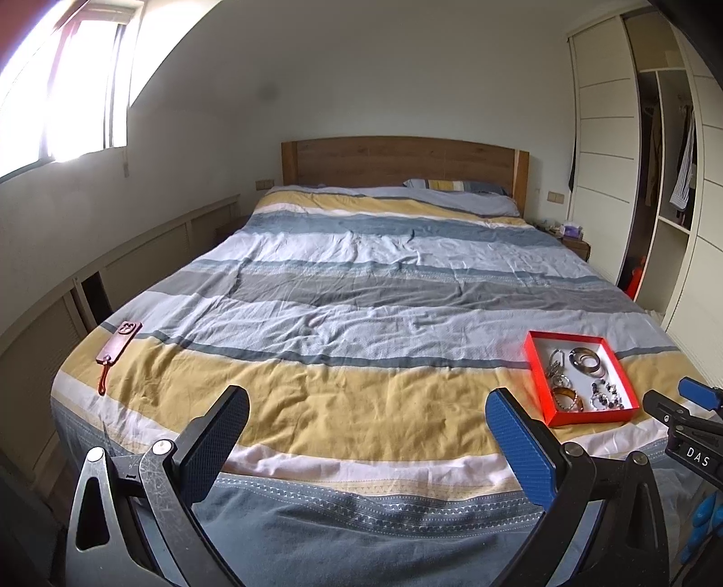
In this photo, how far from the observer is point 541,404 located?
1.213 ft

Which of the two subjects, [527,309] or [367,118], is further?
[367,118]

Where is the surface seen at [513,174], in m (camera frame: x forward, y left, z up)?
(1.729, -1.104, 1.008)

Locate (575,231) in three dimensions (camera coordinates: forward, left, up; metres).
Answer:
(1.666, -1.621, 0.597)

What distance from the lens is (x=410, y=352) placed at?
495 millimetres

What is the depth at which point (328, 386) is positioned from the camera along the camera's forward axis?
423 millimetres

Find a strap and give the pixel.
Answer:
(103, 376)

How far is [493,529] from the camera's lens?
0.21 metres

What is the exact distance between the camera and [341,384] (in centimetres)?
43.0

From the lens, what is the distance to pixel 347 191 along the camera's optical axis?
5.442 ft

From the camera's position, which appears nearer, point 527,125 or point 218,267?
point 218,267

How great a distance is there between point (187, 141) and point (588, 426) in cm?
223.6

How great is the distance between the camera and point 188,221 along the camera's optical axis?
152.2 centimetres

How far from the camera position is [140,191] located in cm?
103.5

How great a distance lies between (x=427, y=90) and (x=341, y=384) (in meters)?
2.10

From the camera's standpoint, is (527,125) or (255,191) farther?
(255,191)

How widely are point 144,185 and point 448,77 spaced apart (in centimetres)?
213.6

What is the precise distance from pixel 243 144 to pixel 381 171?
45.82 inches
